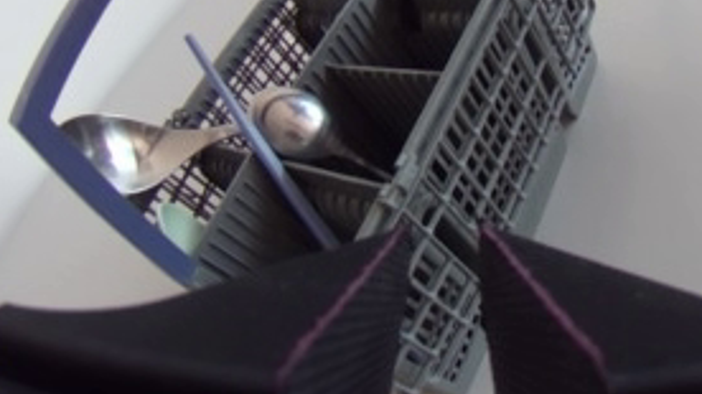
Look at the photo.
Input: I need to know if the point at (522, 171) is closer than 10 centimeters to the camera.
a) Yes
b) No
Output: b
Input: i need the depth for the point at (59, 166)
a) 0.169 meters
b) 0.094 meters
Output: a
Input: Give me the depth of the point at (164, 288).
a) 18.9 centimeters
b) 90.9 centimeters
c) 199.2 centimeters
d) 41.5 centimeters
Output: d
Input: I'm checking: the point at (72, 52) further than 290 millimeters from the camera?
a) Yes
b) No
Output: b
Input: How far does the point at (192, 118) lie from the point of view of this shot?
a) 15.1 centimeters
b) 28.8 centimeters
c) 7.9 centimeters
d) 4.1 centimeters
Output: b
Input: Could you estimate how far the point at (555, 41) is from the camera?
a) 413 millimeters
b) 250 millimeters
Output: b
